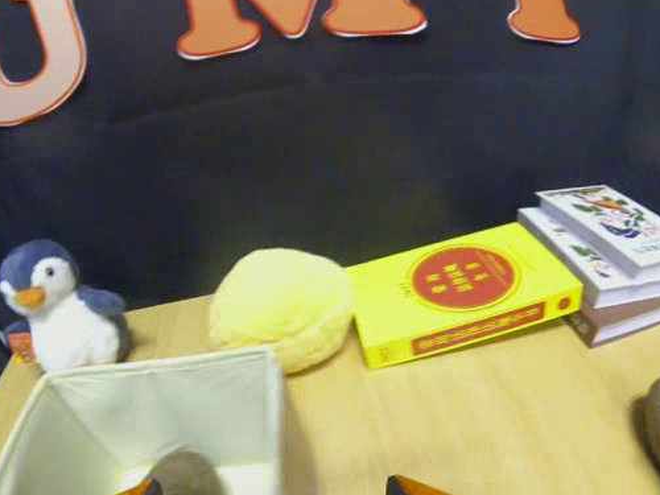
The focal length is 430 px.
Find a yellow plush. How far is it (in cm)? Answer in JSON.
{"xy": [283, 296], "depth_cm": 44.0}
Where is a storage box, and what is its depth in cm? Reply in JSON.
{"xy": [453, 292], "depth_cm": 47.6}
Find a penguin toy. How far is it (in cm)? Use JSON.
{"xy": [78, 325], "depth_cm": 50.4}
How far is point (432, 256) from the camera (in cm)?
54.6
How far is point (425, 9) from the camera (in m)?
0.462
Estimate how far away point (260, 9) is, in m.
0.465
